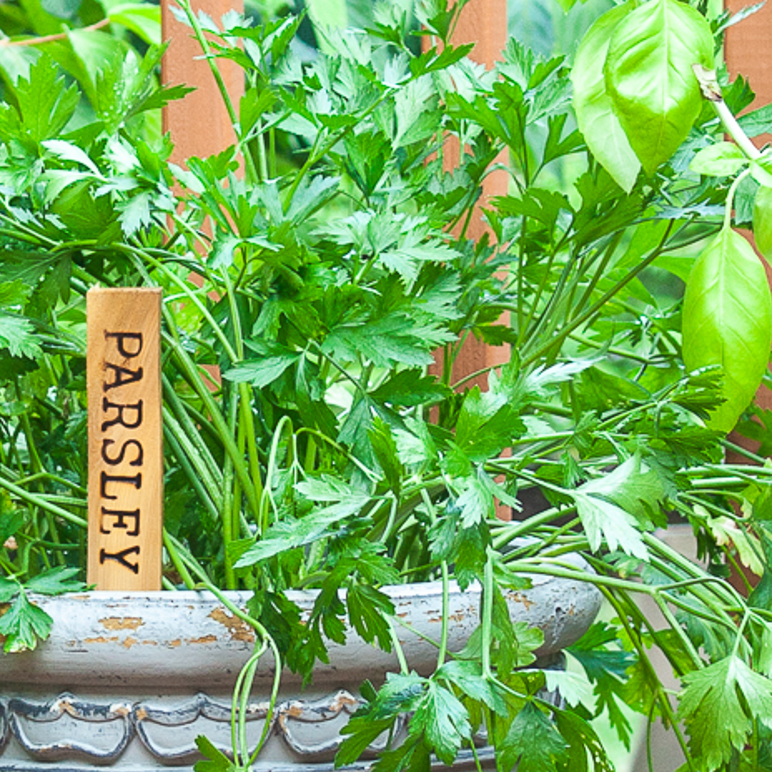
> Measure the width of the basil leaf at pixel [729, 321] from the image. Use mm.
approximately 34 mm
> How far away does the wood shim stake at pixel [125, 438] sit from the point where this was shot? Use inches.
approximately 43.6 in
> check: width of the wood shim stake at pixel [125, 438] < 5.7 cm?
yes
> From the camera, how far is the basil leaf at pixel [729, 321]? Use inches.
approximately 39.5 in
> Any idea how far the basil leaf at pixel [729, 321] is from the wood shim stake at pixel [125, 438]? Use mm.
approximately 266 mm
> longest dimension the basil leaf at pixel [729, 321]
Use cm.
approximately 7.7 cm
